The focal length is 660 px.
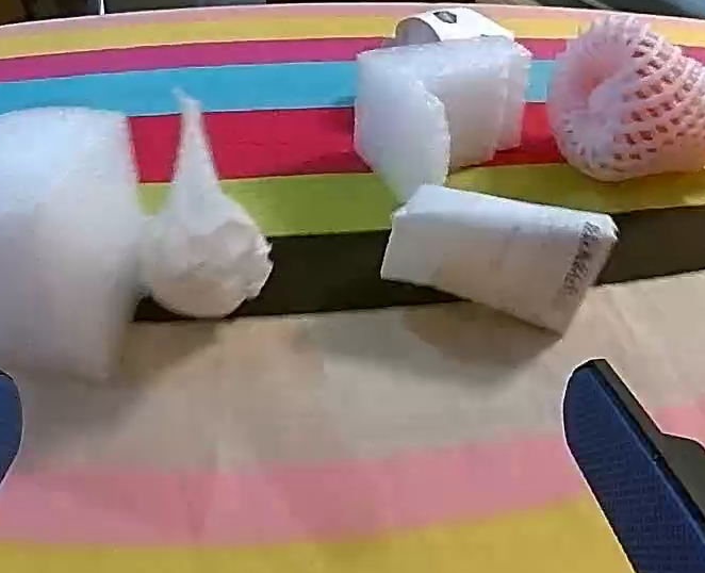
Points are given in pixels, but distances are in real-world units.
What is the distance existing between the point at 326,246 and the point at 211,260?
0.075m

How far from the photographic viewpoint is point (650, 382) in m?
0.207

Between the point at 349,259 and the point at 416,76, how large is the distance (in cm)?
8.1

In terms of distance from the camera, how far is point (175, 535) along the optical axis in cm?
16.1

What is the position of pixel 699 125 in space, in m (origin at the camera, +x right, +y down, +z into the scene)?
(0.163, -0.069, 0.268)

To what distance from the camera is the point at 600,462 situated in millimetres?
103

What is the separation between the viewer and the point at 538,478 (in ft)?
0.589

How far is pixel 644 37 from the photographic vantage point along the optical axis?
0.258m

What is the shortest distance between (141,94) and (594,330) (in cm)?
27.2

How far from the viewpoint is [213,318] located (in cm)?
22.0

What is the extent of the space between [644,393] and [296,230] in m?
0.146

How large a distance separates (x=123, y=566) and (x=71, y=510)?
0.90 inches

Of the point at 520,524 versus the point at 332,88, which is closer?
the point at 520,524

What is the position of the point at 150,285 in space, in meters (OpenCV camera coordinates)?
(-0.063, 0.001, 0.200)

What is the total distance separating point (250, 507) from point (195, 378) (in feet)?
0.162

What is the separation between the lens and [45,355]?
186 mm

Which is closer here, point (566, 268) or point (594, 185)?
point (566, 268)

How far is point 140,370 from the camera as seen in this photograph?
202 mm

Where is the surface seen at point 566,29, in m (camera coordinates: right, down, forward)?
(0.171, -0.195, 0.465)

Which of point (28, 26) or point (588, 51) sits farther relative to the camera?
point (28, 26)

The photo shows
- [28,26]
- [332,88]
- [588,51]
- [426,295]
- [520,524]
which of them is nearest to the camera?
[520,524]

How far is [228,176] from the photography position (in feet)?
0.940

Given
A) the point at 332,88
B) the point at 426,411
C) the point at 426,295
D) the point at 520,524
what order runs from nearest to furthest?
the point at 520,524 → the point at 426,411 → the point at 426,295 → the point at 332,88
